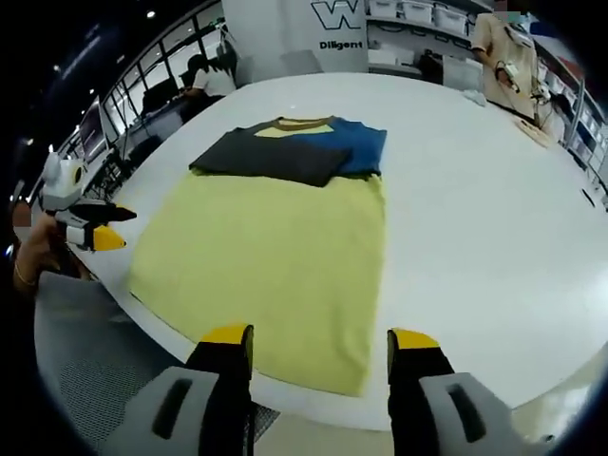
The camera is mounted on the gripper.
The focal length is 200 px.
I want the one farther from the camera, the surface at (340, 77) or the surface at (407, 313). Reply in plain English. -> Ranking the surface at (340, 77) and the surface at (407, 313) by depth, the farther comes out as the surface at (340, 77).
How far away does the surface at (282, 300) sit from the point where this was shot? Reply in plain English. -> From the lens, the surface at (282, 300) is about 170 millimetres away.
Estimate how far from the lens the surface at (476, 172) is. Reply in plain English. -> From where the picture was taken, the surface at (476, 172) is about 238 millimetres away.
Which is further off, the surface at (192, 265) or the surface at (427, 115)? Reply in plain English. -> From the camera's viewpoint, the farther of the surface at (192, 265) and the surface at (427, 115) is the surface at (427, 115).
